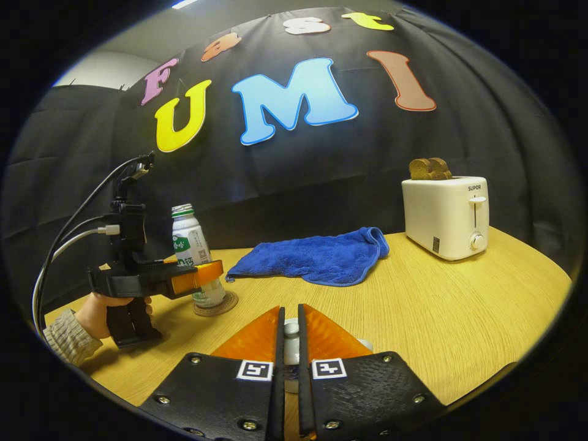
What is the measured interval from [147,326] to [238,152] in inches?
23.00

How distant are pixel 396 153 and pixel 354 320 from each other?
0.50 metres

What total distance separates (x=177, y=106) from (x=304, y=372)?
92.8cm

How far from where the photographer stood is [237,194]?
616mm

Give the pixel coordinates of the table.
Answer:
[443, 305]

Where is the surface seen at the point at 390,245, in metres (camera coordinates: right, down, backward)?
(0.239, 0.069, -0.440)

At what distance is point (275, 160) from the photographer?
563mm

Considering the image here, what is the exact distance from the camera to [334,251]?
419mm

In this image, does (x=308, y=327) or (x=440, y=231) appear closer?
(x=308, y=327)

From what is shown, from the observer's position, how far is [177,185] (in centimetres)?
65.8

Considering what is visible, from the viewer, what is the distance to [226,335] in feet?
0.69

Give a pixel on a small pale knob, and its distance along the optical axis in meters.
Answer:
(290, 333), 0.100 meters

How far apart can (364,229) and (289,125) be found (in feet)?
1.32

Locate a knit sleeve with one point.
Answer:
(67, 337)

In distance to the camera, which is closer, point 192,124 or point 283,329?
point 283,329

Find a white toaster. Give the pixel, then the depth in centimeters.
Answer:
(447,214), 26.0 centimeters

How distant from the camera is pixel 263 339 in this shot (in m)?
0.09

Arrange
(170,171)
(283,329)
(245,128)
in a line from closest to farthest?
(283,329)
(245,128)
(170,171)

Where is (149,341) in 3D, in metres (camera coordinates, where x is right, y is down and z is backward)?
(-0.219, 0.209, -0.181)

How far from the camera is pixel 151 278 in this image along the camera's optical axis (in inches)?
6.03

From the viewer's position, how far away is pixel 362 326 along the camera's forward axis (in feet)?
0.63
